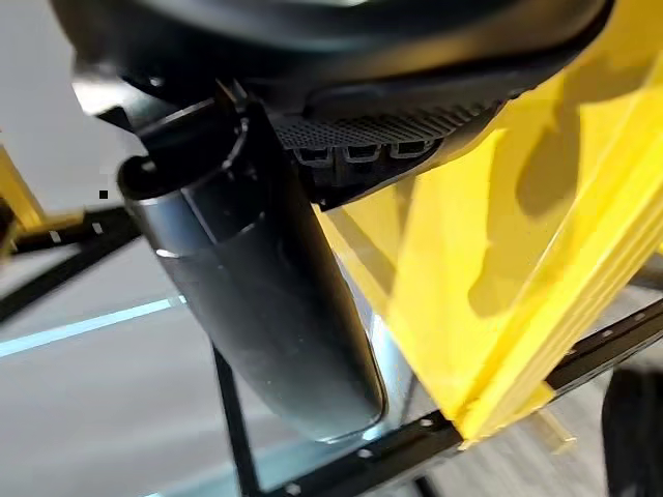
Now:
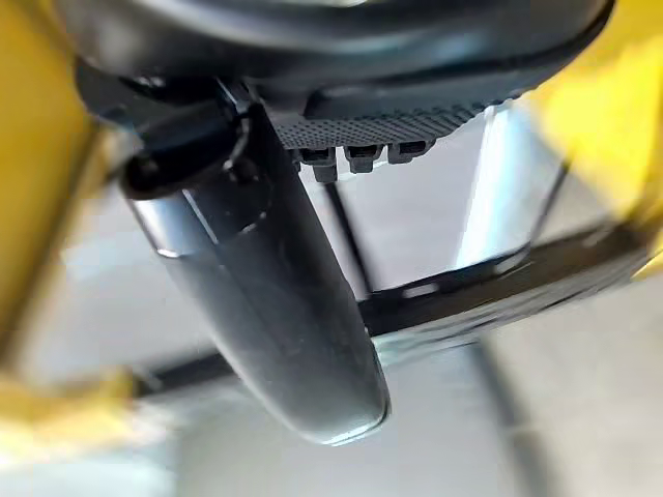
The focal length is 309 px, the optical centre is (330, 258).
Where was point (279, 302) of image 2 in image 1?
on the gripper
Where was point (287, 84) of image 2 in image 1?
on the gripper
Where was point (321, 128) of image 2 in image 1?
on the gripper
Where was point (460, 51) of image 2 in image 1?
on the gripper
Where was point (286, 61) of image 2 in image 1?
on the gripper
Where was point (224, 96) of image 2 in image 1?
on the gripper
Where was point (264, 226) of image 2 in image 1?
on the gripper
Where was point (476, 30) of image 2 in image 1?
on the gripper
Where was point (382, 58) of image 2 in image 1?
on the gripper
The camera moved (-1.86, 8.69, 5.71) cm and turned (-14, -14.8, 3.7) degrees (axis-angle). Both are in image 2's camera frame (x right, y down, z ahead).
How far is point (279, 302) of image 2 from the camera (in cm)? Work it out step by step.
Match in image 1: it moves with the camera, so can't triangulate
Depth ~ 6.1 cm
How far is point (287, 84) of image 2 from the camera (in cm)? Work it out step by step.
Match in image 1: it moves with the camera, so can't triangulate
Depth ~ 5.2 cm
